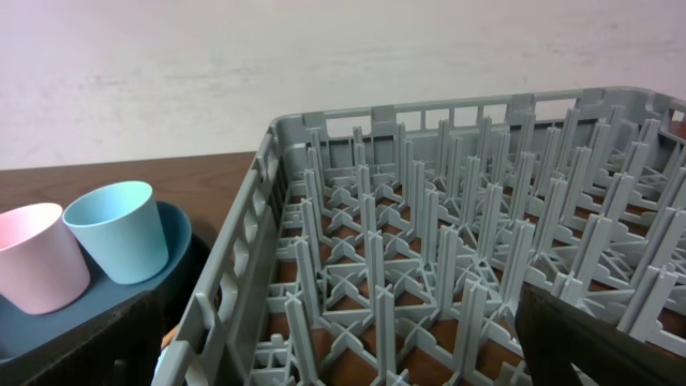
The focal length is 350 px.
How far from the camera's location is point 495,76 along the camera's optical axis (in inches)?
20.83

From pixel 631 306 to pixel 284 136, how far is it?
1.259 ft

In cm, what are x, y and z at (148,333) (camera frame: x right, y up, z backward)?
(-4.5, -3.4, -8.2)

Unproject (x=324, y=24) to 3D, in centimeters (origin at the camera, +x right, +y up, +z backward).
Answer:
(-2.3, 24.4, -50.5)

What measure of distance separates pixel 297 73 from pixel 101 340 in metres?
0.520

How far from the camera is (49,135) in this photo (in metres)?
0.617

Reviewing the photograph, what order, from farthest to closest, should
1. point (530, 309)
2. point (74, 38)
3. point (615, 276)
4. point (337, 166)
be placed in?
point (74, 38) > point (337, 166) > point (615, 276) > point (530, 309)

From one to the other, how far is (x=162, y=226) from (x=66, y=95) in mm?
411

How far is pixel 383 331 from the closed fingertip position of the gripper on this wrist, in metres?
0.135

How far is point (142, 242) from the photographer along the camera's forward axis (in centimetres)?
31.9

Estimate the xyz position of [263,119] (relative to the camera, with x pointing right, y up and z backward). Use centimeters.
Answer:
(-12.9, 12.1, -58.4)

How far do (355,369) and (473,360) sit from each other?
8.2cm

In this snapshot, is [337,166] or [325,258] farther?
[337,166]

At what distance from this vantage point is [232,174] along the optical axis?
550 millimetres

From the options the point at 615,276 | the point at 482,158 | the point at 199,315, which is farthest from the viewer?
the point at 482,158

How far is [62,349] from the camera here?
63 mm

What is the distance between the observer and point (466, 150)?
1.481ft

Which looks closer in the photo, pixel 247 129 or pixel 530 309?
pixel 530 309

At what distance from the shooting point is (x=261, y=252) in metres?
0.311

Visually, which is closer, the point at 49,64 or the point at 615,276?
the point at 615,276

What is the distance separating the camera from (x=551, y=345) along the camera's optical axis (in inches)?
2.96

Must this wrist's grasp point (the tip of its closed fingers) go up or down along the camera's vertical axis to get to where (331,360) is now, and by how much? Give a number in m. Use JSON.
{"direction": "down", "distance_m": 0.088}

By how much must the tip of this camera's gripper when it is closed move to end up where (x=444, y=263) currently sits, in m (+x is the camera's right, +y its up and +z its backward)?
(0.079, -0.020, -0.169)

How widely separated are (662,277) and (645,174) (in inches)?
11.92

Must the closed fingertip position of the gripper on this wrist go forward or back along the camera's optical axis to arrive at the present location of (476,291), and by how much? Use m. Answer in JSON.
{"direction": "forward", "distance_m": 0.116}

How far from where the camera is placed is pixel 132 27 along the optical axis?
52.0 centimetres

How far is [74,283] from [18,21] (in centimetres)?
46.4
